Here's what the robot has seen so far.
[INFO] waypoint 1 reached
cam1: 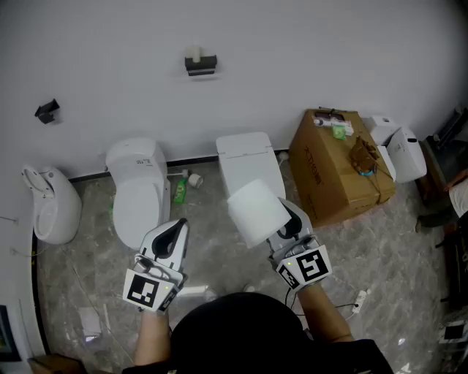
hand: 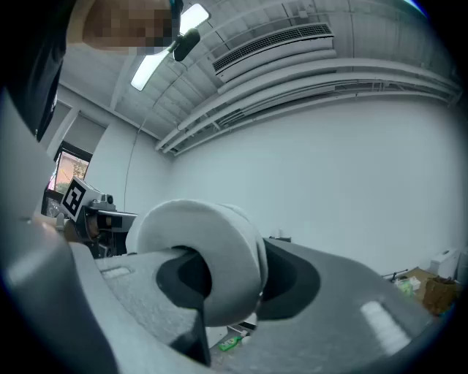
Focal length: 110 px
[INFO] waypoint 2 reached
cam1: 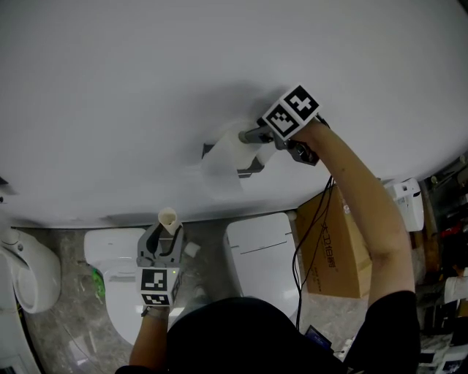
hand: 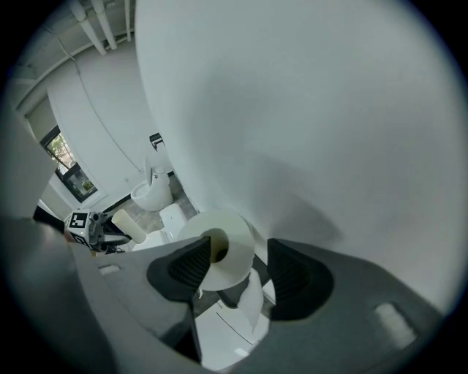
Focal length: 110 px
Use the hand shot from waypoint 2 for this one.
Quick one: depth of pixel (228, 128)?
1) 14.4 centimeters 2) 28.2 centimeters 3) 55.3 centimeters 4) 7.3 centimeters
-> 4
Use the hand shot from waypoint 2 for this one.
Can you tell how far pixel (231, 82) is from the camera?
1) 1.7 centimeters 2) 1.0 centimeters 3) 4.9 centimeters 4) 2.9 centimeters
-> 3
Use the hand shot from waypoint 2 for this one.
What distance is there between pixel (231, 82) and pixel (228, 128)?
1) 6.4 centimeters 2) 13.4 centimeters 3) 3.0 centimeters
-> 3
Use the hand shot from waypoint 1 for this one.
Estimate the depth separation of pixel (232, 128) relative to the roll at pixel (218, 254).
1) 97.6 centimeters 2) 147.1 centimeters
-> 2
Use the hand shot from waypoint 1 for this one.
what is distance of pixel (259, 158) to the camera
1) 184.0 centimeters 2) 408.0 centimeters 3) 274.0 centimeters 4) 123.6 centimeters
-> 4
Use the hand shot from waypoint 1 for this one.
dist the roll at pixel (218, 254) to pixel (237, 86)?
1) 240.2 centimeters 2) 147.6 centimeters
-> 2
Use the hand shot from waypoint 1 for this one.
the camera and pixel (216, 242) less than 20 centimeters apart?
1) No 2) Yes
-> 2
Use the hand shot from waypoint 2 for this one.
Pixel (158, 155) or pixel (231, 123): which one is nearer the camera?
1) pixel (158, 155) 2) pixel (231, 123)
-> 2
